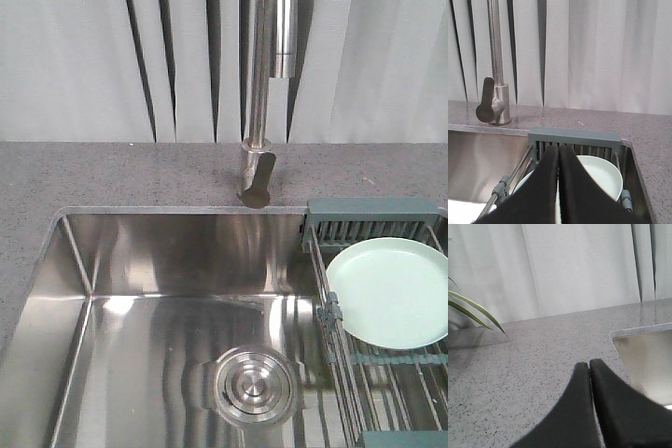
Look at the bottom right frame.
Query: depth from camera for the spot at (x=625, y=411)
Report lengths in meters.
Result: ~0.07 m
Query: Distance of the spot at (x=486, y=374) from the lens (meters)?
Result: ~0.42 m
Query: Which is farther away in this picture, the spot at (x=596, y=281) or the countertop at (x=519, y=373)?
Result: the spot at (x=596, y=281)
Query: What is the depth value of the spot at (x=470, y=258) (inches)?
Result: ~24 in
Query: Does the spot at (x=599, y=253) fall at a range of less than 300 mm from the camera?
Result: no
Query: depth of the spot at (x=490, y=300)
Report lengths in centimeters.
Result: ~67 cm
